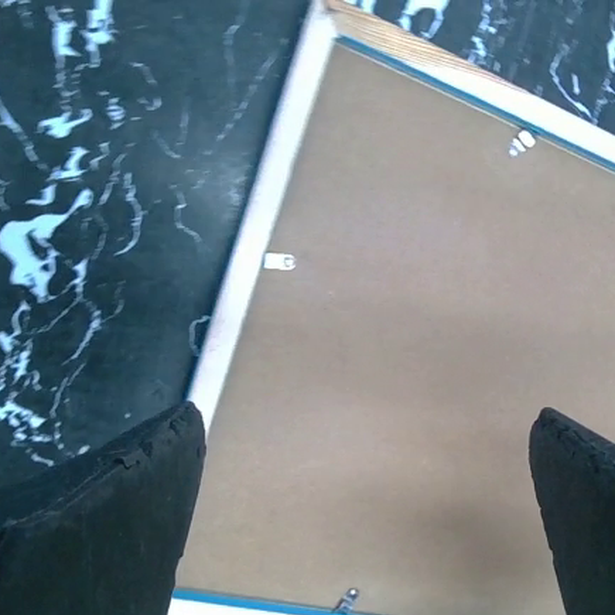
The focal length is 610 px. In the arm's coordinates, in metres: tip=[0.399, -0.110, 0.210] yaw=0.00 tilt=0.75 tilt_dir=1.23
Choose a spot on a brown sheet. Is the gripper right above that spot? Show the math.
Brown sheet: pixel (508, 286)
Where the gripper would land: (265, 315)
Offset right in the picture ≈ 0.143 m
Offset up in the picture ≈ 0.013 m
Picture right, in the arm's axes = (cos(yaw), sin(yaw)) = (cos(0.00), sin(0.00)) = (1.000, 0.000)
Picture up, in the arm's axes = (-sin(yaw), cos(yaw)) = (0.000, 1.000)
Move = offset right · picture right + offset up · picture up = 0.143 · (1.000, 0.000) + 0.013 · (0.000, 1.000) = (0.143, 0.013) m
Goal = tip + move = (0.399, -0.110) + (0.143, 0.013) = (0.542, -0.097) m
Distance to move = √(0.143² + 0.013²) = 0.144 m
Lined up (within 0.02 m)? 0.144 ≥ 0.02, so no
